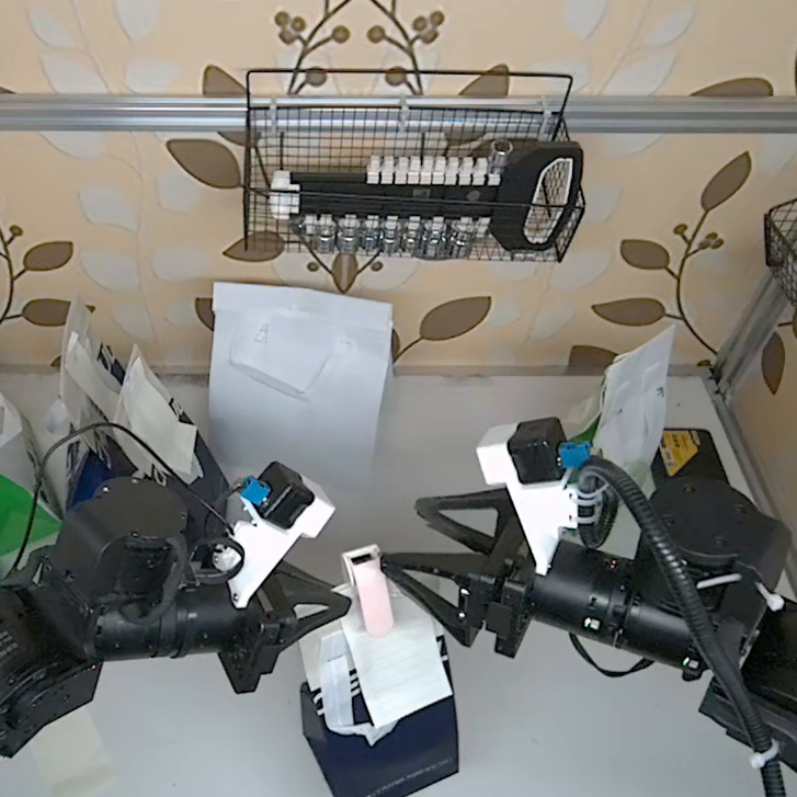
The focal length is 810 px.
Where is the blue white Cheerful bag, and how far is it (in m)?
(91, 387), 0.917 m
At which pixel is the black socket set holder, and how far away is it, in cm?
(521, 193), 84.8 cm
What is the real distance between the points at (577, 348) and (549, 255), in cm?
35.5
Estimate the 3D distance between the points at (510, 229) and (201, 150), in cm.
38.7
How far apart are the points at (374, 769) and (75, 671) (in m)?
0.372
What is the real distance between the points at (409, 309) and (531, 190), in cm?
34.5
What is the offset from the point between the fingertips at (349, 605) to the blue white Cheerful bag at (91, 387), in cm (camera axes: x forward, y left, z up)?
31.3, 27.0, 18.8
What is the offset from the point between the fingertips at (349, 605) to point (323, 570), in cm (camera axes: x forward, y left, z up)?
-2.0, 2.0, 2.9
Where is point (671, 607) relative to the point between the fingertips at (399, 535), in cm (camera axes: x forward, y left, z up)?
-13.1, -13.3, -2.7
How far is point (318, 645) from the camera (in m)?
0.613
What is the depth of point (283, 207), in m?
0.848
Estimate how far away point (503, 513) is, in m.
0.564
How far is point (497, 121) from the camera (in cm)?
92.2
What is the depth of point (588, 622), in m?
0.500
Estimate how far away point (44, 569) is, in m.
0.479
